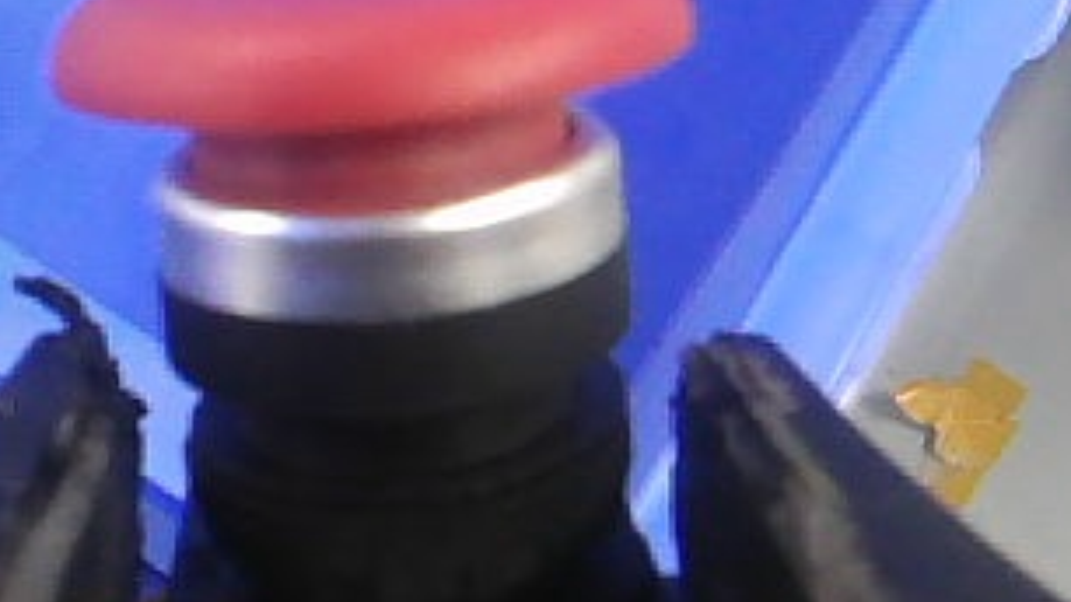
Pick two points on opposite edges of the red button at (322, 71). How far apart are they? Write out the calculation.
True size ≈ 3.4 cm
Edges: (62, 95), (686, 39)
Size in pixels = √((686 − 62)² + (95 − 39)²) = 627 px
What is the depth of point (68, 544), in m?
0.085
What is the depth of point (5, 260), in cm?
22.7
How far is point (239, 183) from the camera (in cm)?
9.0
